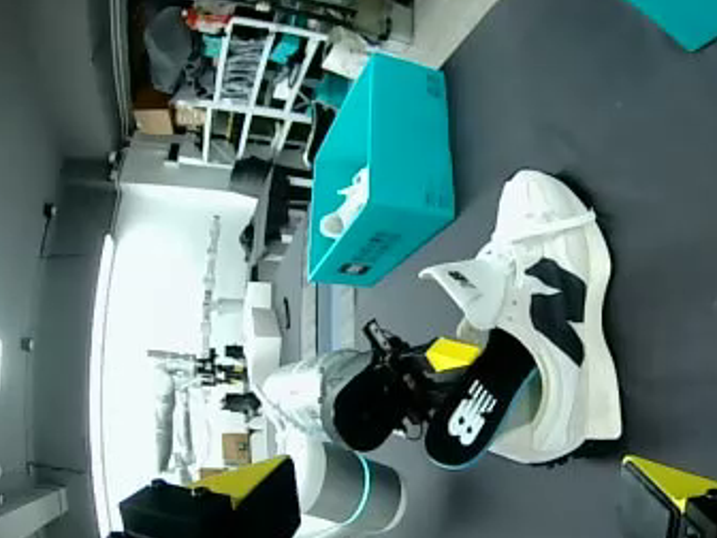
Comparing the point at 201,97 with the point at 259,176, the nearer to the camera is the point at 201,97.
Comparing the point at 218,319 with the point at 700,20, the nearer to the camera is the point at 700,20.
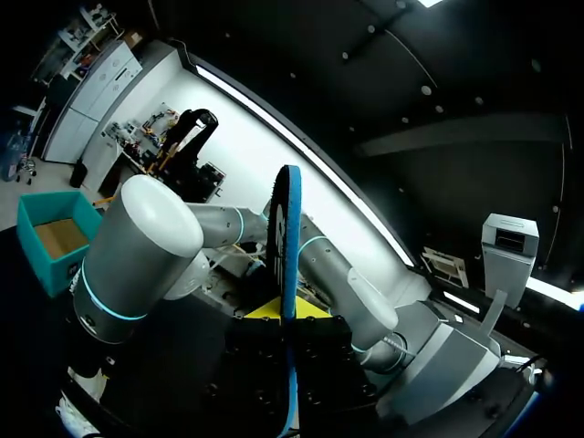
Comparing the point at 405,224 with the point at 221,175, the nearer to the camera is the point at 221,175.
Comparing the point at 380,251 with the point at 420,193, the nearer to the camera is the point at 420,193.
